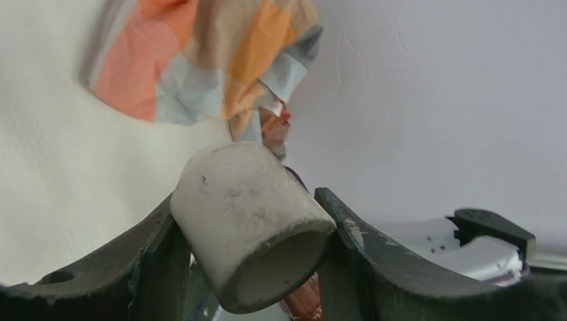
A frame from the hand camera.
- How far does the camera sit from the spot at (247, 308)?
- 10.9 cm
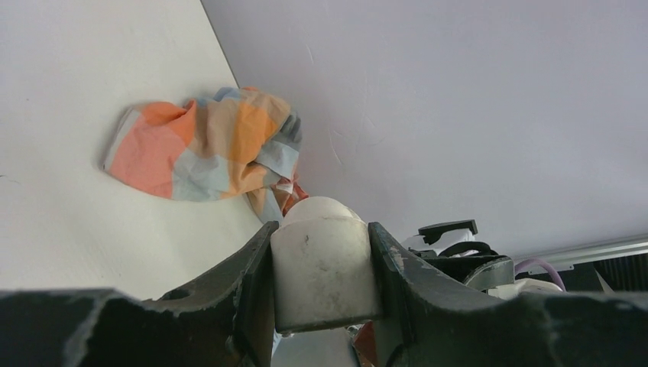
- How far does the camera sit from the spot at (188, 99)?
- 58.5 cm
